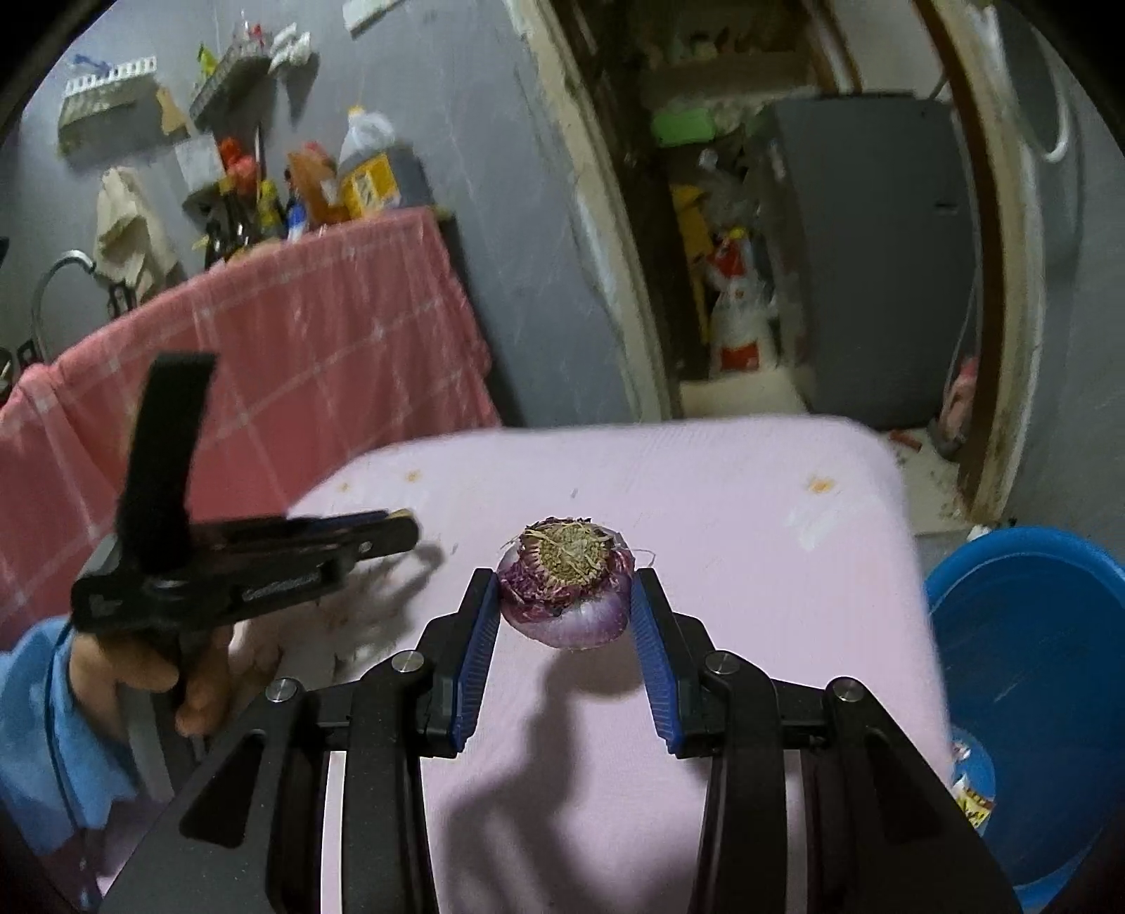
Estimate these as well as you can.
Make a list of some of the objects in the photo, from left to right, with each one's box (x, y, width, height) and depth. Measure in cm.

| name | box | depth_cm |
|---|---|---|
| orange plastic bag | [287, 145, 63, 82] | 49.0 |
| plastic jug | [338, 107, 95, 111] | 51.2 |
| red white plastic bag | [708, 229, 70, 148] | 138.5 |

